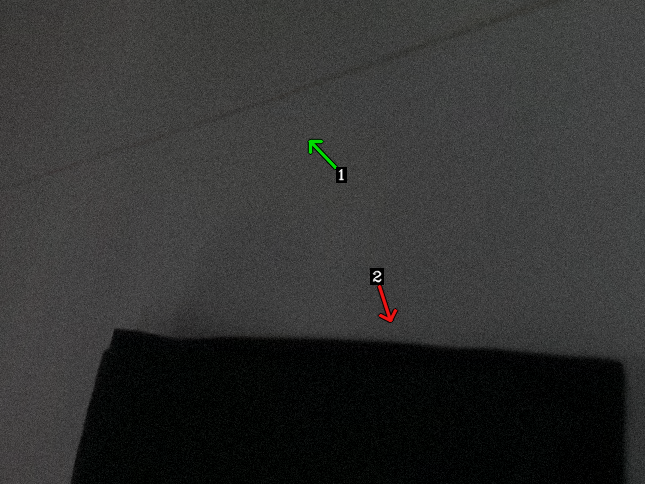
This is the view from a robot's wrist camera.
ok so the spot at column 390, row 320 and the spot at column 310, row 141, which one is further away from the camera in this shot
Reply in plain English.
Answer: Probably the spot at column 310, row 141.
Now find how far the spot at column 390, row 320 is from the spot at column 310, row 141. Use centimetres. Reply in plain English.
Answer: Best guess: 12.7 centimetres.
